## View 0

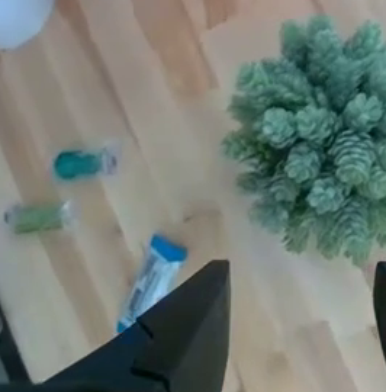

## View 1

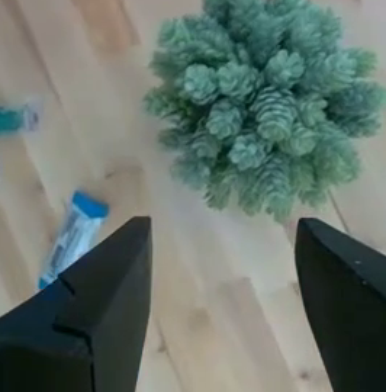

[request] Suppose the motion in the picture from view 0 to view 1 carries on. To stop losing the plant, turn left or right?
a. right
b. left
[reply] b
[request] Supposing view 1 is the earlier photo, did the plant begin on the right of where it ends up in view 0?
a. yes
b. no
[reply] b
